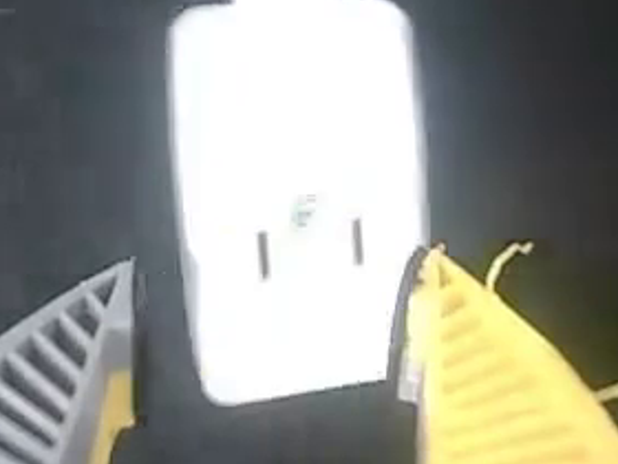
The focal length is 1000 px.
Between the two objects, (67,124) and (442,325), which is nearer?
(442,325)

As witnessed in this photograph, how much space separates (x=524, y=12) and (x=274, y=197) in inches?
1.84

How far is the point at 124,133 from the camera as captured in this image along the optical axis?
14.2cm

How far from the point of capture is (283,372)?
129 mm

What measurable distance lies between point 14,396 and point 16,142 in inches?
2.05

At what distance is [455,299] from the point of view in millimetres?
121

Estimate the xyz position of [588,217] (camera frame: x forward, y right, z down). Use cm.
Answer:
(14.8, 4.0, -0.2)

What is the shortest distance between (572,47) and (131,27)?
0.203 ft

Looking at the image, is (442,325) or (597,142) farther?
(597,142)

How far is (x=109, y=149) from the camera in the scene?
0.466ft

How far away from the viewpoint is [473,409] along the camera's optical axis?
0.341 feet

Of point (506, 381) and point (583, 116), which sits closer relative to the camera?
point (506, 381)

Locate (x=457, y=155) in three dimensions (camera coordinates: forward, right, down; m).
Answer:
(0.145, 0.021, -0.011)

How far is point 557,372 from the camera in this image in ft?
0.356

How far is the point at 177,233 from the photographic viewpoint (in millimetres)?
146

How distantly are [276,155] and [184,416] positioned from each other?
0.051 meters

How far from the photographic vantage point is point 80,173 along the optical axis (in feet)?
0.469
